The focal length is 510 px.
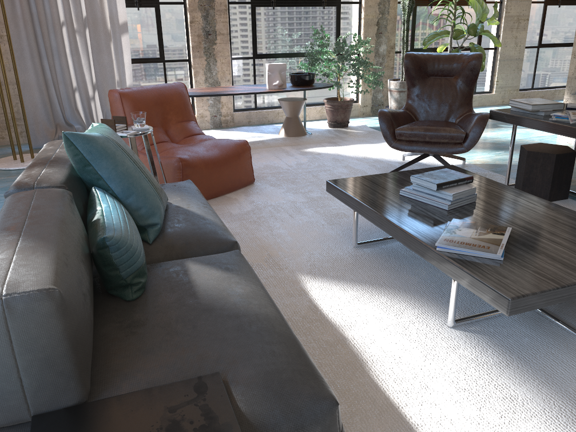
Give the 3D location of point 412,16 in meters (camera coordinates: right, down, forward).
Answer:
(1.67, -2.67, 6.79)

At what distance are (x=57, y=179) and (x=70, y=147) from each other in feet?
0.46

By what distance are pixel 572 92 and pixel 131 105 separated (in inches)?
166

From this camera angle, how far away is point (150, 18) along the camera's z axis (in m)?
5.70

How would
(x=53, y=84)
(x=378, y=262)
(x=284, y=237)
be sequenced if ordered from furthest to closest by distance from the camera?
(x=53, y=84) > (x=284, y=237) > (x=378, y=262)

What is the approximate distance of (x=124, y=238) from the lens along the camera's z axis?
5.20 ft

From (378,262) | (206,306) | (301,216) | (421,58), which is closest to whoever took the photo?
(206,306)

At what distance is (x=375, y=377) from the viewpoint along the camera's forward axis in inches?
71.1

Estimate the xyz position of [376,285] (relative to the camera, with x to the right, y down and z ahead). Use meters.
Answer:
(0.42, 0.33, 2.42)

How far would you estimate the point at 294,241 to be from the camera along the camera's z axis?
2.92 m

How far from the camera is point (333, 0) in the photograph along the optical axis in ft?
20.8

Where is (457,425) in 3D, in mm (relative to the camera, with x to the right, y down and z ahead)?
(530, 656, 1587)

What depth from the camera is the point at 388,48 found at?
6.73m

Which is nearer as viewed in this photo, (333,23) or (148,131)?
(148,131)

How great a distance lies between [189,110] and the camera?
4.13 metres

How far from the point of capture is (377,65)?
22.1ft

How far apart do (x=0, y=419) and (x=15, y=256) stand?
357 mm

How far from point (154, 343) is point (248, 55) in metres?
5.35

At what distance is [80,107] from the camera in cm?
552

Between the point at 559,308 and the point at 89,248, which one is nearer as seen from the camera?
the point at 89,248

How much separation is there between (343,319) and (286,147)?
320 cm

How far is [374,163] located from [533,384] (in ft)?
9.84

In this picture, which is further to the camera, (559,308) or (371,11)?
(371,11)
